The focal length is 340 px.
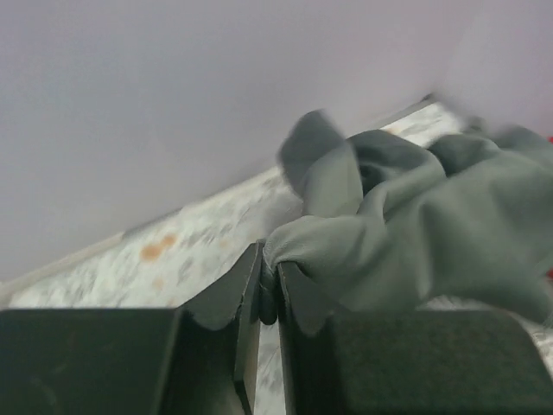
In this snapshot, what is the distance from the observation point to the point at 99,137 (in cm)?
48.8

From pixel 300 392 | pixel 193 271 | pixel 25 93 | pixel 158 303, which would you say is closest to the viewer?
pixel 300 392

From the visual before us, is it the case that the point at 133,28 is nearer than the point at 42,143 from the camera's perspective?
Yes

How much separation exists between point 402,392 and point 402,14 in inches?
31.41

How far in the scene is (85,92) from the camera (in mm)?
432

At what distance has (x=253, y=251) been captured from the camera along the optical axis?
131 millimetres

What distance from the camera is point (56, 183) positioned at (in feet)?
1.643

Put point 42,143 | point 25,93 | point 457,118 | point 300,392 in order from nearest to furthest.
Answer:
point 300,392 → point 25,93 → point 42,143 → point 457,118

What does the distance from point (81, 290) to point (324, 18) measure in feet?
2.063

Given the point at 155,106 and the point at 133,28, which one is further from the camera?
the point at 155,106

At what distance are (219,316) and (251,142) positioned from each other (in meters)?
0.632

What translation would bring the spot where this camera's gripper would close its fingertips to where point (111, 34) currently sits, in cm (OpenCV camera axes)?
(-18.8, -23.0, 25.3)

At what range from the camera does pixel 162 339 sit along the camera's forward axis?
36 mm

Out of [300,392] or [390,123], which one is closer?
[300,392]

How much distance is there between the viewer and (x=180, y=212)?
0.701 metres

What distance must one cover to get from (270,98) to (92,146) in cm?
31.6

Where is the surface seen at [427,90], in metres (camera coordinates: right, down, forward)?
(0.443, -0.338, 0.945)

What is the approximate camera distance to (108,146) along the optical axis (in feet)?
1.665

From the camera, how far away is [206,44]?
48.1 centimetres

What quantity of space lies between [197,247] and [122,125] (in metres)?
0.263

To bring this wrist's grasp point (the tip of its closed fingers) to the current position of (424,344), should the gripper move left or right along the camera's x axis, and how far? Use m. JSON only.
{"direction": "right", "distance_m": 0.016}

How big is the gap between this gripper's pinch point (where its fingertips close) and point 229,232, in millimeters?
535

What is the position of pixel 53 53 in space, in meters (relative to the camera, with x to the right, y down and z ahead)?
(-0.247, -0.179, 0.382)

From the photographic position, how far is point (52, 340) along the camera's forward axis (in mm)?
31

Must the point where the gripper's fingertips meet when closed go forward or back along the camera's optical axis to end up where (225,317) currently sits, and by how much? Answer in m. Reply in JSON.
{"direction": "back", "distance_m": 0.078}

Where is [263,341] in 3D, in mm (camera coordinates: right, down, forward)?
(-9, 214, 555)

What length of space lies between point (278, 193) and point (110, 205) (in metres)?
0.335
